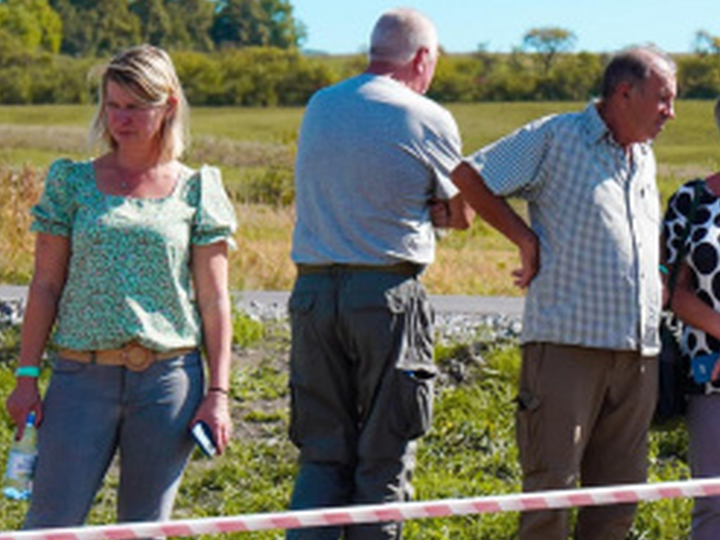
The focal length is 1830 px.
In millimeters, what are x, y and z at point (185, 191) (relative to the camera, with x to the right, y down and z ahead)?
(-517, -235, 5511)

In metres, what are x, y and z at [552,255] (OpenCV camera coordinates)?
(0.62, -0.05, 5.87)

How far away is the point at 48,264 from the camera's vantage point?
5416 millimetres

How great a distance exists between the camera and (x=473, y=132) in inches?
2675

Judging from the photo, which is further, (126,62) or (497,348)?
(497,348)

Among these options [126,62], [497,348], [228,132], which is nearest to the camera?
[126,62]

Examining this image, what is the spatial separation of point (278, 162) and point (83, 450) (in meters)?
33.8

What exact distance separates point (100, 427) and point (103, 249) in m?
0.52

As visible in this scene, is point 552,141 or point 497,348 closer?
point 552,141

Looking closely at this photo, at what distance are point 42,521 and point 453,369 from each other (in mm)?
6502

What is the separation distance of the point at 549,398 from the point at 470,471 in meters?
4.49

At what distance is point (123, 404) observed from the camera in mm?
5414

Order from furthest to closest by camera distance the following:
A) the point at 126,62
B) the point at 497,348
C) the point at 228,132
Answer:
1. the point at 228,132
2. the point at 497,348
3. the point at 126,62

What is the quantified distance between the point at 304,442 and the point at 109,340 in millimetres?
1181

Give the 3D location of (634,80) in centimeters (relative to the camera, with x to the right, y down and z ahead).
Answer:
(88, -61, 579)

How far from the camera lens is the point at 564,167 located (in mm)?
5868

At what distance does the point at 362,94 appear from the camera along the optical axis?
6.26m

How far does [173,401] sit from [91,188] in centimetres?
67

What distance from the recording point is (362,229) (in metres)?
6.16

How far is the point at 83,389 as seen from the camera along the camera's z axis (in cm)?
539

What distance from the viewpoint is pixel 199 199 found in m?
5.51

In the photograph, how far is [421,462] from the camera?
34.2 feet

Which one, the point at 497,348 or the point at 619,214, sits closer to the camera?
the point at 619,214
